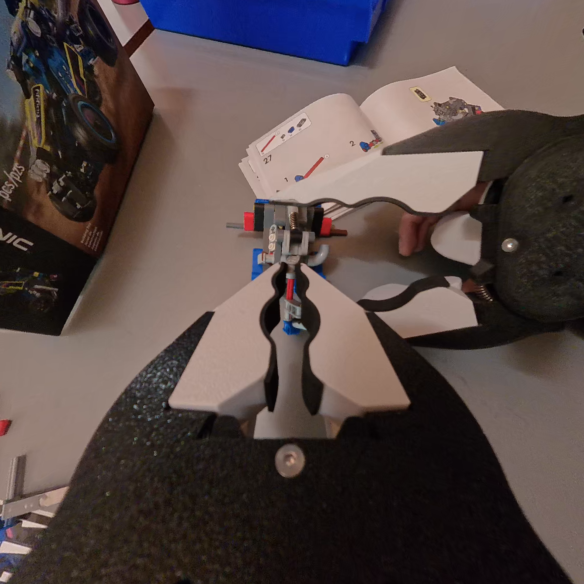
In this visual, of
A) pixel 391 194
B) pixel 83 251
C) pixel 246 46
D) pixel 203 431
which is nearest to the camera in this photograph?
pixel 203 431

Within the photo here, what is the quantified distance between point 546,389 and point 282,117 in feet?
1.08

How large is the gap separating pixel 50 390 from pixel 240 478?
22.6 centimetres

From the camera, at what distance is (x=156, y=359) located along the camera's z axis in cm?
7.8

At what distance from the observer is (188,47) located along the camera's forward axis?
308 mm

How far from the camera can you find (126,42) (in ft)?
1.04

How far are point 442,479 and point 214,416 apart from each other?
0.05 m

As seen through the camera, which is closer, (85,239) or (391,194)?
(391,194)

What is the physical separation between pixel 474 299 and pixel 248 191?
20.2cm

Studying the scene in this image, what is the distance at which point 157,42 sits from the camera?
12.38 inches

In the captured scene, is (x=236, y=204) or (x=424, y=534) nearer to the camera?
(x=424, y=534)

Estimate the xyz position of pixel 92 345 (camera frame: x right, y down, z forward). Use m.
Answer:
(-0.159, 0.043, 0.196)

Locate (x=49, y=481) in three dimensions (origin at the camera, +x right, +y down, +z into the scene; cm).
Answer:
(-16.6, 12.9, 16.7)

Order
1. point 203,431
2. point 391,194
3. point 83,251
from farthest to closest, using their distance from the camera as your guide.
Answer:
point 83,251
point 391,194
point 203,431

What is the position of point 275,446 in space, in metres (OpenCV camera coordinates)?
(-0.004, 0.033, 0.052)

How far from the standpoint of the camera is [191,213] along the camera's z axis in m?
0.23

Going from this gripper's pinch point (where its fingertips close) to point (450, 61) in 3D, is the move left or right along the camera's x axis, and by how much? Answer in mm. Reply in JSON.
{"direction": "right", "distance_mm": 179}

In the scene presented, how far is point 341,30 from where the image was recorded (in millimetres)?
252

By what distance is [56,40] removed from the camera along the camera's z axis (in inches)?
6.58

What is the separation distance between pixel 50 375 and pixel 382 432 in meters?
0.25

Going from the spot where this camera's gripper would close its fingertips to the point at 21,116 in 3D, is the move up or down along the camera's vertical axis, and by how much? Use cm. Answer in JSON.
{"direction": "up", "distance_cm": 9.4}

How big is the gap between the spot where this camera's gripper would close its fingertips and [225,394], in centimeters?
9.8

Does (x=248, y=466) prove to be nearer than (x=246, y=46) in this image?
Yes

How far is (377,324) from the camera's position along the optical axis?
0.298 feet

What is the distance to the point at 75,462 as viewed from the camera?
0.558ft

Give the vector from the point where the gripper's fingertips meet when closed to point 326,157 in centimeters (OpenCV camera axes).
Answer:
(3.1, -10.7, 6.7)

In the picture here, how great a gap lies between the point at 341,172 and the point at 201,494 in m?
0.13
